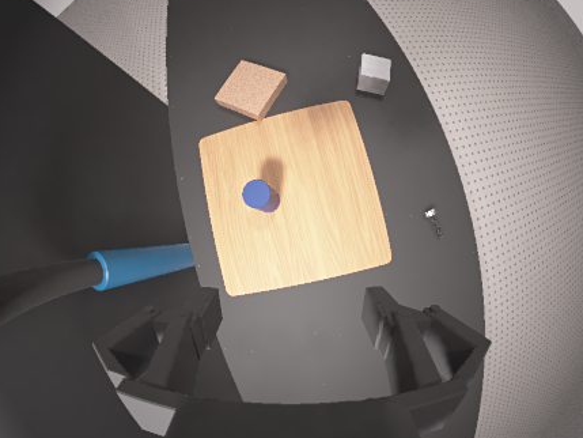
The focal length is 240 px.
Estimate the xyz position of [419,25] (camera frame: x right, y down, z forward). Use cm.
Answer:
(78.7, -118.6, 100.5)

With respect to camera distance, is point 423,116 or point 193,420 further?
point 423,116

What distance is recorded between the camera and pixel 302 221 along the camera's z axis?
0.387 metres

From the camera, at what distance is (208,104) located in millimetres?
417

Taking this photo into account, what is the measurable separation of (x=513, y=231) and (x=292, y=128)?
1.299 metres

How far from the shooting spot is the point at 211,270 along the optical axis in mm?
401

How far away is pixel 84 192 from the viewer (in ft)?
1.633

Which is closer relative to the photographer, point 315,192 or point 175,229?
point 315,192

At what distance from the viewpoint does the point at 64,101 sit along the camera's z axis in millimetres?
419

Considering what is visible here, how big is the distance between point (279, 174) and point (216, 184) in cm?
11.1

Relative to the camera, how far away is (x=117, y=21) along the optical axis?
4.251ft

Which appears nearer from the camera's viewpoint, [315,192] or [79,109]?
[315,192]

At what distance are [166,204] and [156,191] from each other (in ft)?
0.250

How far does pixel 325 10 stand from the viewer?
0.402 m

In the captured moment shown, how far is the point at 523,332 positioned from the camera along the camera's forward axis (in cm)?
85.7

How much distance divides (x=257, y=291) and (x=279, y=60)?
43.3 cm

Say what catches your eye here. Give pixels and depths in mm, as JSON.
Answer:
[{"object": "cube", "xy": [374, 74], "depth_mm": 334}, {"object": "bolt", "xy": [434, 221], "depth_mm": 351}, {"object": "box", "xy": [252, 90], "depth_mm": 379}, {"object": "cylinder", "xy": [260, 196], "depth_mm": 310}]

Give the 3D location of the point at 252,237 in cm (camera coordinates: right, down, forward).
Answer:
(-6.5, 3.0, 39.5)
